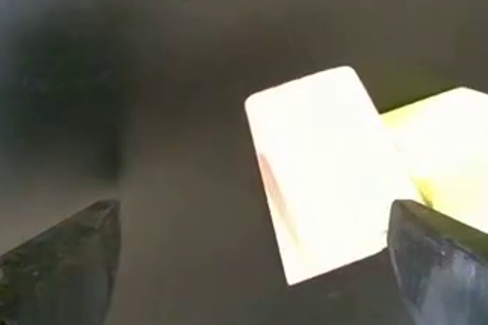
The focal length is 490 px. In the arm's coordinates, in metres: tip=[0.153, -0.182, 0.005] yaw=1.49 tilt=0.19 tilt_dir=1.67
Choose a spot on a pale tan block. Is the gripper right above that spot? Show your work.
Pale tan block: at (325, 171)
Going straight down, the gripper lands at: (245, 195)
Gap right in the picture ≈ 0.012 m
Gap up in the picture ≈ 0.014 m
Picture right, in the arm's axes = (cos(yaw), sin(yaw)) = (cos(1.49), sin(1.49)) = (0.081, 0.997)
Picture up, in the arm's axes = (-sin(yaw), cos(yaw)) = (-0.997, 0.081)
Move = gap right · picture right + gap up · picture up = 0.012 · (0.081, 0.997) + 0.014 · (-0.997, 0.081) = (-0.013, 0.013) m
Target = tip + move = (0.153, -0.182) + (-0.013, 0.013) = (0.140, -0.169) m
Length of the move = √((-0.013)² + 0.013²) = 0.018 m
Lined up (within 0.02 m)? 0.018 < 0.02, so yes
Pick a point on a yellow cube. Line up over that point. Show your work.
Yellow cube: at (479, 157)
Going straight down, the gripper lands at: (245, 195)
Gap right in the picture ≈ 0.046 m
Gap up in the picture ≈ 0.016 m
Picture right, in the arm's axes = (cos(yaw), sin(yaw)) = (cos(1.49), sin(1.49)) = (0.081, 0.997)
Picture up, in the arm's axes = (-sin(yaw), cos(yaw)) = (-0.997, 0.081)
Move = gap right · picture right + gap up · picture up = 0.046 · (0.081, 0.997) + 0.016 · (-0.997, 0.081) = (-0.012, 0.047) m
Target = tip + move = (0.153, -0.182) + (-0.012, 0.047) = (0.141, -0.135) m
Length of the move = √((-0.012)² + 0.047²) = 0.049 m
Lined up before moving (within 0.02 m)? 0.049 ≥ 0.02, so no
